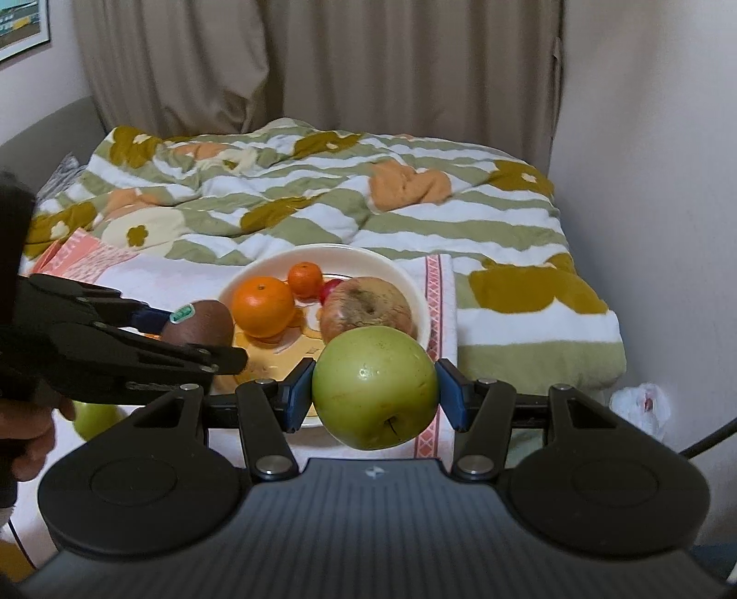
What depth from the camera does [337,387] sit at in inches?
4.49

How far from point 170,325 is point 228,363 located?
0.178 feet

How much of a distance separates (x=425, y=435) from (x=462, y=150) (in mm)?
1061

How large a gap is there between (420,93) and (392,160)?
480 millimetres

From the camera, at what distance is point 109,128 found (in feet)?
4.12

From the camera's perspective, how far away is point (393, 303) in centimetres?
25.9

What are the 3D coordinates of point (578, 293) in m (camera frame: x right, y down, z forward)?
(0.307, 0.014, 0.449)

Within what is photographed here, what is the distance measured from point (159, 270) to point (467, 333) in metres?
0.43

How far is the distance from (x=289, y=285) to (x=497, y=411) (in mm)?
281

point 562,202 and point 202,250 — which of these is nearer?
point 202,250

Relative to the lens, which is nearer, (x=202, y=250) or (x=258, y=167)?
(x=202, y=250)

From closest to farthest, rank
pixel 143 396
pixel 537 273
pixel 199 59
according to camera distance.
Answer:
1. pixel 143 396
2. pixel 537 273
3. pixel 199 59

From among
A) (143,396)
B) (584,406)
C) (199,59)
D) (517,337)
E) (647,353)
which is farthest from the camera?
(199,59)

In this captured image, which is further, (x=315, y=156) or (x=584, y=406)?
(x=315, y=156)

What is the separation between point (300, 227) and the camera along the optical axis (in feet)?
2.25

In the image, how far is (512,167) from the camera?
97.8cm

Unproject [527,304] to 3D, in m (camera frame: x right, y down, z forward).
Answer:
(0.222, 0.029, 0.461)

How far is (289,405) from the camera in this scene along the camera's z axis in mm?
99

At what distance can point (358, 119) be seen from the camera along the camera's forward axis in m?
1.32

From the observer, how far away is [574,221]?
0.95 meters

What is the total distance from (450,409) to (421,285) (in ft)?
0.86

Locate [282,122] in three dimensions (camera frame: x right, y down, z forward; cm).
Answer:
(-36.6, -65.0, 125.0)

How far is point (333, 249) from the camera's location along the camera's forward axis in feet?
1.16
